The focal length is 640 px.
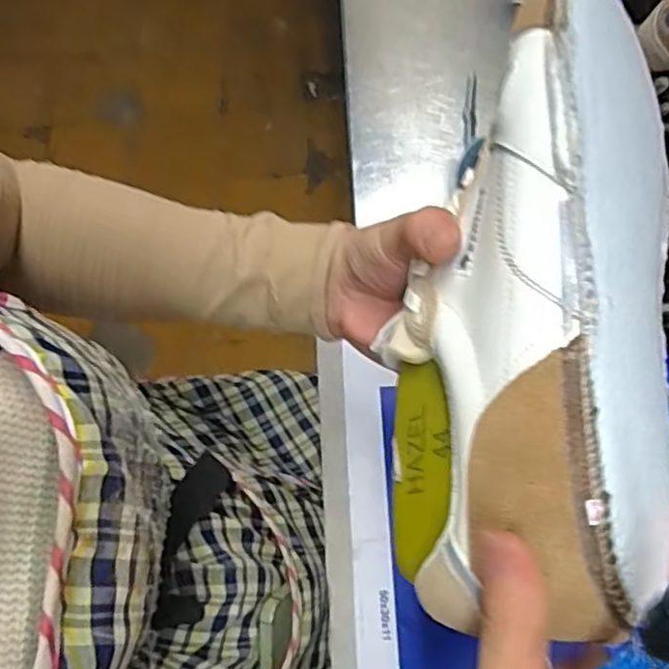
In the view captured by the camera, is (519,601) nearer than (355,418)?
Yes

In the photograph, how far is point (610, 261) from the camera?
0.21 m

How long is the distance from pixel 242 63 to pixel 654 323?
192.1 centimetres

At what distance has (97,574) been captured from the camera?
8.82 inches

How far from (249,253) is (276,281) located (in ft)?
0.07

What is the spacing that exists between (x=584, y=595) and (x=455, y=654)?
24.5 centimetres

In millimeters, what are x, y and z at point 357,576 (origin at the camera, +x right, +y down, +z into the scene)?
(16, 163, 416)

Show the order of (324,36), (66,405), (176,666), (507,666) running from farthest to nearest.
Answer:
(324,36) → (176,666) → (66,405) → (507,666)

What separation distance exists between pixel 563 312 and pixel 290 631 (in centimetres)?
29.2

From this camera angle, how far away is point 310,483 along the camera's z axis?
509 millimetres

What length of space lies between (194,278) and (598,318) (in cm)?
23.3

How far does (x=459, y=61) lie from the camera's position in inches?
24.56

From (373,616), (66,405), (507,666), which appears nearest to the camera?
(507,666)

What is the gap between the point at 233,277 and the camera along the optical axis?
14.05 inches

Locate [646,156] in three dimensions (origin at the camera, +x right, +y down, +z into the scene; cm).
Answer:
(12.5, -7.0, 25.3)

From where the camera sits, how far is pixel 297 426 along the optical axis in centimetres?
52.6

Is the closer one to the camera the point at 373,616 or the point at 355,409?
the point at 373,616

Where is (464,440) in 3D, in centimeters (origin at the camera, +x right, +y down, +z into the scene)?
(4.5, 3.7, 21.3)

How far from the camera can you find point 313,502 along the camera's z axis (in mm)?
482

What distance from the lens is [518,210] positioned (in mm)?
221

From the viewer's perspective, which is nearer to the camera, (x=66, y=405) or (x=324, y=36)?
(x=66, y=405)

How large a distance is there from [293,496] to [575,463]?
1.041 feet

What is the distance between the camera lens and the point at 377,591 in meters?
0.41
